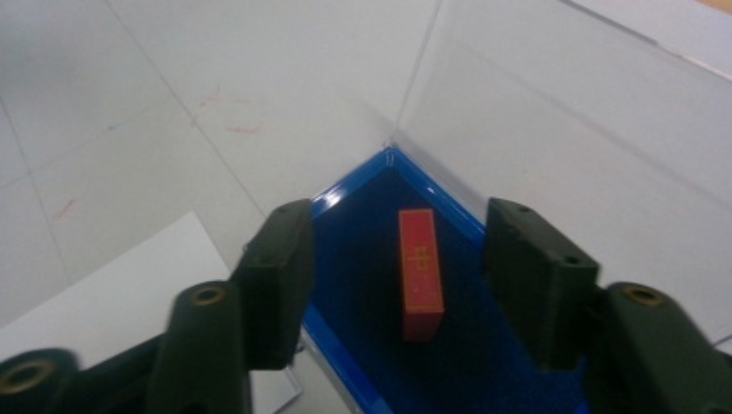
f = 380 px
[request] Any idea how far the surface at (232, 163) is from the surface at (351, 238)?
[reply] Just about 90 millimetres.
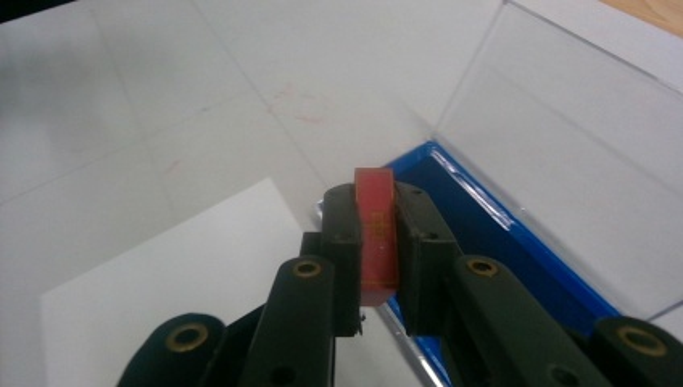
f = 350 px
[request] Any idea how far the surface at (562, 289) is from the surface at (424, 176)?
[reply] Just about 88 millimetres.
